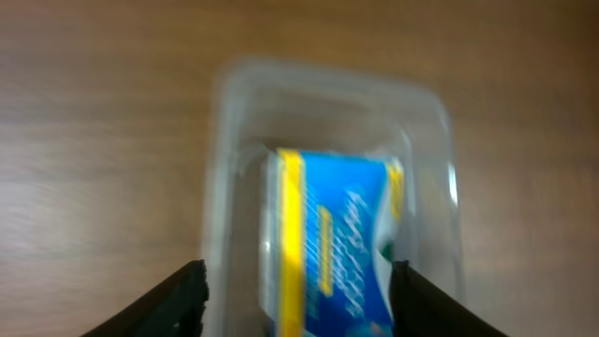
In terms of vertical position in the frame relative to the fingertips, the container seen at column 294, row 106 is further up.
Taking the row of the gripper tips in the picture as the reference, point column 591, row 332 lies below it.
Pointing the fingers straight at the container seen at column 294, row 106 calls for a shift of 0.005 metres left and 0.005 metres up.
